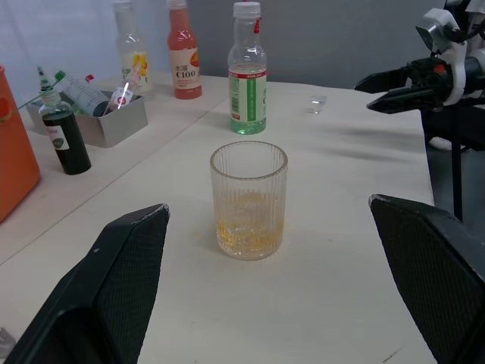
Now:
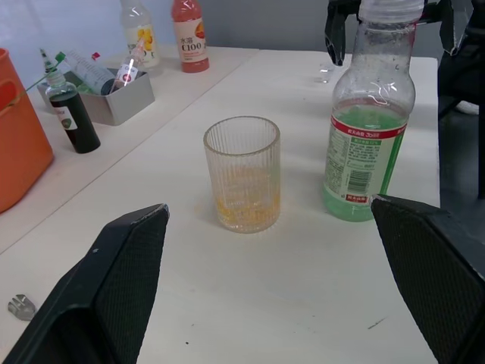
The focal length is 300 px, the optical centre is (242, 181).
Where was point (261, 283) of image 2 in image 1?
[268, 313]
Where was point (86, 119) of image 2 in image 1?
[79, 139]
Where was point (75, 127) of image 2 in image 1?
[67, 147]
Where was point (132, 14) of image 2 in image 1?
[128, 40]
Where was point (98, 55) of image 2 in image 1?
[92, 77]
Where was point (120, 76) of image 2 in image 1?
[114, 98]
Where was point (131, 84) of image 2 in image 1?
[125, 107]
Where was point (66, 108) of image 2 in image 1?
[59, 127]
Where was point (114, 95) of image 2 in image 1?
[108, 117]
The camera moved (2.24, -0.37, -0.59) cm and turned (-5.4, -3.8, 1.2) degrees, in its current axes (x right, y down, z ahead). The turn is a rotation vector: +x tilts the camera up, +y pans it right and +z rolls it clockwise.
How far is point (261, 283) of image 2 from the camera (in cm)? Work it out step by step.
In image 1: (268, 313)
Lens distortion: small
Without the rotation = (268, 313) rotated by (5.4, 3.8, -1.2) degrees = (289, 281)
Shift in x = 289 − 261 = 28 px
Pixels from centre = 289 − 242 = 47 px
Depth = (focal length × move right − pixels from centre × move ahead) / shift = (300 × 2.24 − 47 × (-0.59)) / 28 = (672 − (-27.73)) / 28 = 699.73 / 28 = 25.0 cm
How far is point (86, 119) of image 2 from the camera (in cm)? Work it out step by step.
In image 1: (79, 139)
Lens distortion: small
Without the rotation = (79, 139) rotated by (5.4, 3.8, -1.2) degrees = (100, 115)
Shift in x = 100 − 86 = 14 px
Pixels from centre = 100 − 242 = -142 px
Depth = (focal length × move right − pixels from centre × move ahead) / shift = (300 × 2.24 − (-142) × (-0.59)) / 14 = (672 − 83.78) / 14 = 588.22 / 14 = 42.0 cm
